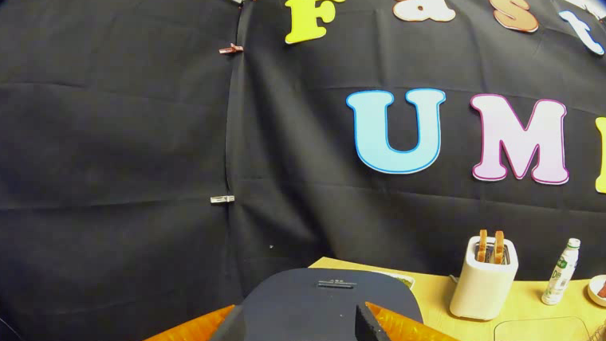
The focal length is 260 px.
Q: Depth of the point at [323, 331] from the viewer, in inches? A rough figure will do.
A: 9
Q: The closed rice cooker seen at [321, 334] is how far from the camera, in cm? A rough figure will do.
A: 22
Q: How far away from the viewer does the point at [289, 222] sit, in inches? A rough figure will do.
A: 37
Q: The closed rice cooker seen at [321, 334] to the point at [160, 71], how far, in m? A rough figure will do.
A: 0.98
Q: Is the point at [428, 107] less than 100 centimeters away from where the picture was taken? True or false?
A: true
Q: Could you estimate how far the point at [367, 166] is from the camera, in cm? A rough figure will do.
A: 82
